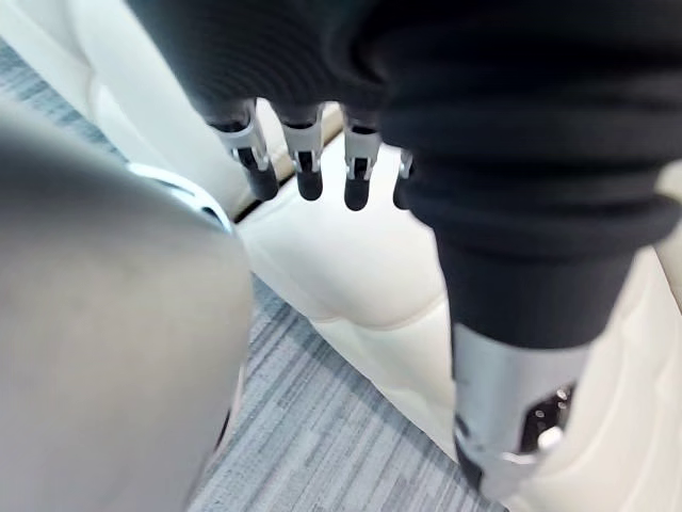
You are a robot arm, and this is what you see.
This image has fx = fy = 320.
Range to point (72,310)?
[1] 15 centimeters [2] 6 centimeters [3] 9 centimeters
[3]
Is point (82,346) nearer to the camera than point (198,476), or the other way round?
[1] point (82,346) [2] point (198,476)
[1]
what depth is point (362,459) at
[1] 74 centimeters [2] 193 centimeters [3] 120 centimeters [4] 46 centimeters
[1]
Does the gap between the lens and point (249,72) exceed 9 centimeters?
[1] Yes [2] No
[2]
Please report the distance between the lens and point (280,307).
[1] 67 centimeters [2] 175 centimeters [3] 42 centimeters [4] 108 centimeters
[1]
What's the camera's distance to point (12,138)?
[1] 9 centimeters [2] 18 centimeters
[1]
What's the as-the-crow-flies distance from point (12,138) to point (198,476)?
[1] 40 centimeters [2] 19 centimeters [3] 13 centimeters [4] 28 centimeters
[3]
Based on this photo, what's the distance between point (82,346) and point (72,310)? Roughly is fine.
1 centimeter
